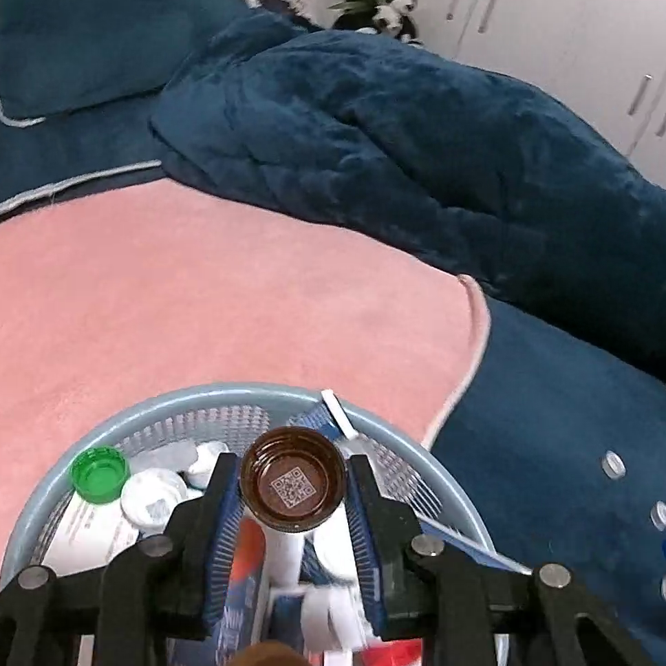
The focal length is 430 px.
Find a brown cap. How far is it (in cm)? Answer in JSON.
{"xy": [294, 471], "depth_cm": 13.0}
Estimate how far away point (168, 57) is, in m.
0.55
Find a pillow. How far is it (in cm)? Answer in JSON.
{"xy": [80, 30], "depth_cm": 44.6}
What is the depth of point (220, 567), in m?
0.09
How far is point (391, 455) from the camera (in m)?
0.24
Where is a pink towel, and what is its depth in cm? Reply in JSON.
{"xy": [42, 322], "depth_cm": 32.4}
